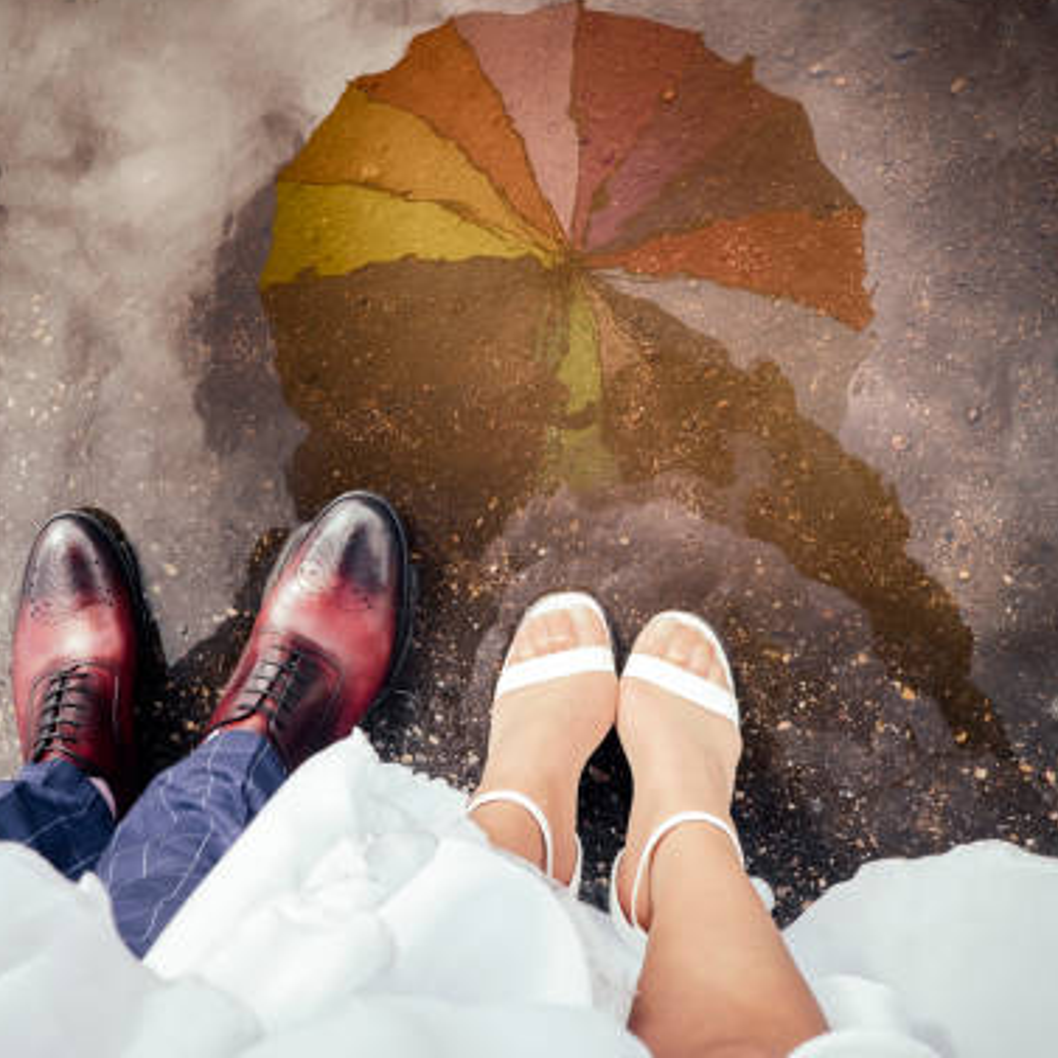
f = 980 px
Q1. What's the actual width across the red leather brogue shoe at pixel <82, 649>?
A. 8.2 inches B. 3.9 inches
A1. B

